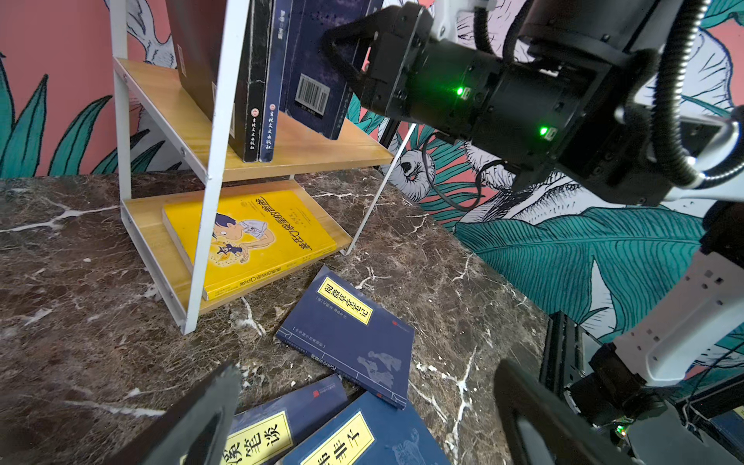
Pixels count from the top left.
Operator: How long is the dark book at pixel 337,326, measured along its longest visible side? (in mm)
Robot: 184
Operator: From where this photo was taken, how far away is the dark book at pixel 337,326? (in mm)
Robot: 380
